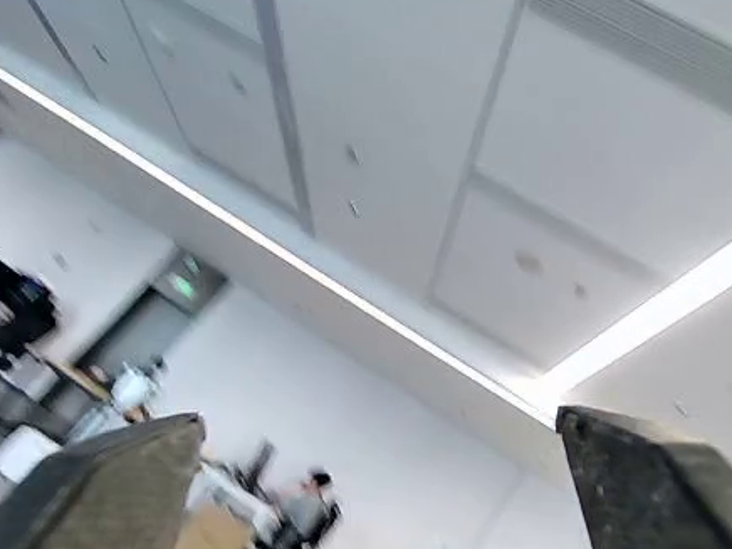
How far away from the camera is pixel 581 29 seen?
157.6 cm

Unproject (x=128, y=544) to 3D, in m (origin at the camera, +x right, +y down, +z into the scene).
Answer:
(-0.033, 0.037, 0.067)

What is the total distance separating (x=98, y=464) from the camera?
2.53 inches

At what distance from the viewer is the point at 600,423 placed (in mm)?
78

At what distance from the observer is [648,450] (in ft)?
0.212

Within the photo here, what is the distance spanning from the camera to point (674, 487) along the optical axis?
5.9 centimetres

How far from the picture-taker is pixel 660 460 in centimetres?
6.2

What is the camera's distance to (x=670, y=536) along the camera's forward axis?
0.191 feet

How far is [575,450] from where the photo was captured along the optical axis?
0.279ft

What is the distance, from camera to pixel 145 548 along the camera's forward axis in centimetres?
7.1

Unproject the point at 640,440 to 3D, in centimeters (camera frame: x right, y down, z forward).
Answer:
(3.9, 2.3, 6.6)
